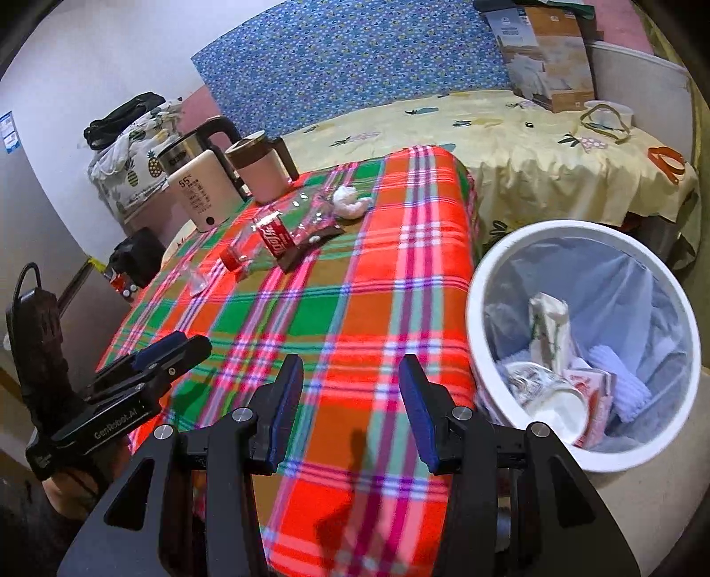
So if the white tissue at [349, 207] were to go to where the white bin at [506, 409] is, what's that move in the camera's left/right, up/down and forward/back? right 0.092 metres, down 0.176 metres, back 0.192 metres
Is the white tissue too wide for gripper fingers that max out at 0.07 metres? no
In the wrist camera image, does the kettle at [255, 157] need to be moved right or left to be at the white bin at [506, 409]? right
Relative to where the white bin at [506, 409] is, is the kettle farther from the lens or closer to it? farther
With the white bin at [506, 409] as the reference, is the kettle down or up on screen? up
